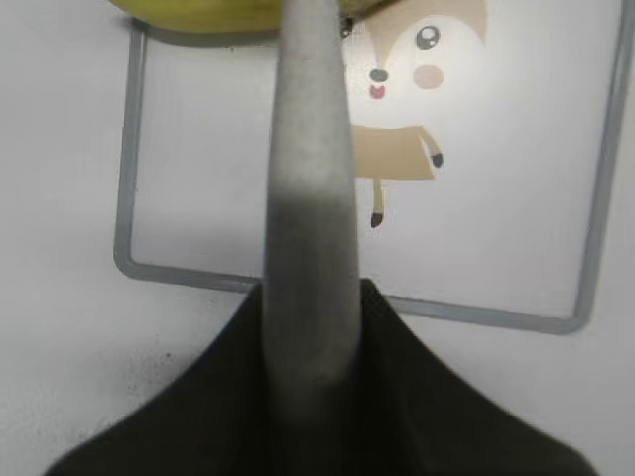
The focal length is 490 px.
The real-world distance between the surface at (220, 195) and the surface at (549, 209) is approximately 15.4 centimeters.
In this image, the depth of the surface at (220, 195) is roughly 23.5 centimeters.
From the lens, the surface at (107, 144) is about 24.0 centimeters away.
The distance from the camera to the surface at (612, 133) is 22.5 centimeters.
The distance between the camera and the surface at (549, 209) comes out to 22.7 centimeters.
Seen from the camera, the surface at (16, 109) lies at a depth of 24.1 centimeters.
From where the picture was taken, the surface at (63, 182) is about 24.3 centimeters away.
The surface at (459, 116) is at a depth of 22.6 centimeters.
